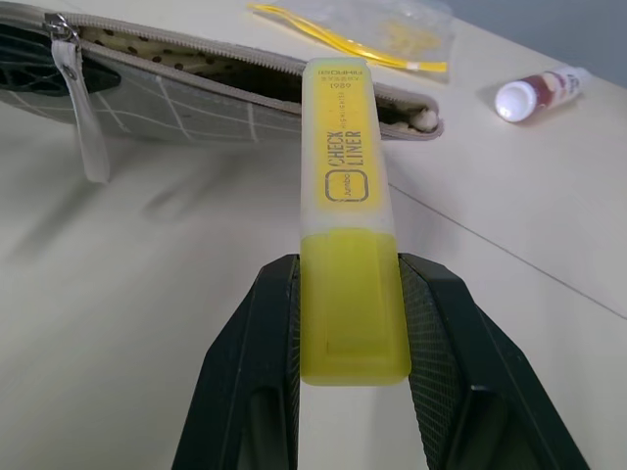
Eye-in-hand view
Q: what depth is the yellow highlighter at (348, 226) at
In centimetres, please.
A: The camera is 10.1 cm from the yellow highlighter at (348, 226).
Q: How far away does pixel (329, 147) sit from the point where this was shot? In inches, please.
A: Its depth is about 4.7 in.
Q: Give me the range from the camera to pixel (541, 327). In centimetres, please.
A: 23.2 cm, roughly.
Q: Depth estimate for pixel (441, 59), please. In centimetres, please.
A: Maybe 44.1 cm.
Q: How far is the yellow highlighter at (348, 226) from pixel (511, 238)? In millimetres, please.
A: Roughly 221 mm.
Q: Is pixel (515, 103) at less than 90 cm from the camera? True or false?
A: True.
